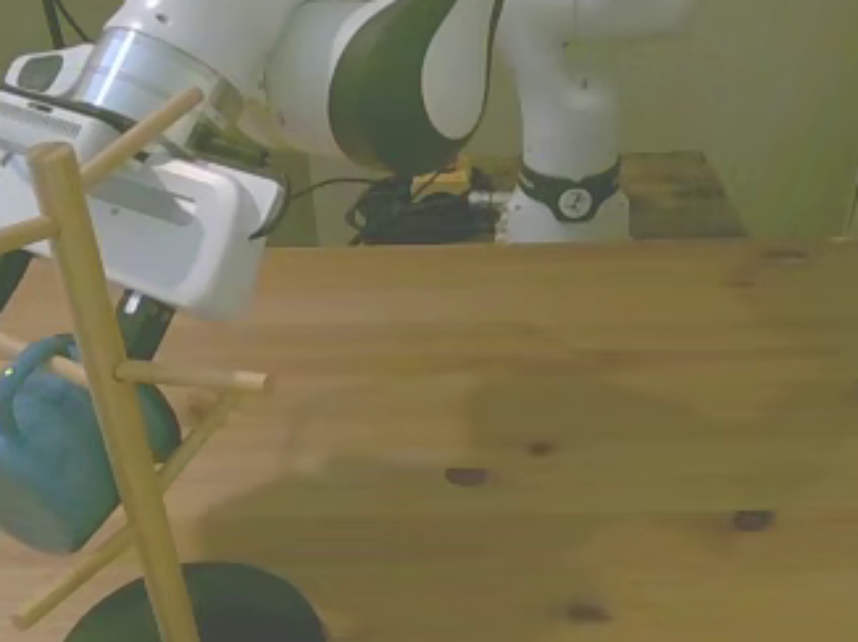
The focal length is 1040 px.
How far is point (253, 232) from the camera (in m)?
0.532
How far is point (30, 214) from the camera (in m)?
0.564
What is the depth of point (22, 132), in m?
0.588
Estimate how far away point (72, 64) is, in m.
0.559
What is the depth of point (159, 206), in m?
0.539
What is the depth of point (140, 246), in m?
0.531
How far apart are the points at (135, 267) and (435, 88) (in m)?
0.199
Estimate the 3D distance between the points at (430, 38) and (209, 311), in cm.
20.7
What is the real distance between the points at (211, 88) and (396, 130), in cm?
10.7
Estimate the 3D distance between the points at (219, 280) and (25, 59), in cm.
18.8
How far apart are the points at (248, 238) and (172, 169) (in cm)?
5.6
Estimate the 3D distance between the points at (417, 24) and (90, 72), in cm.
18.4
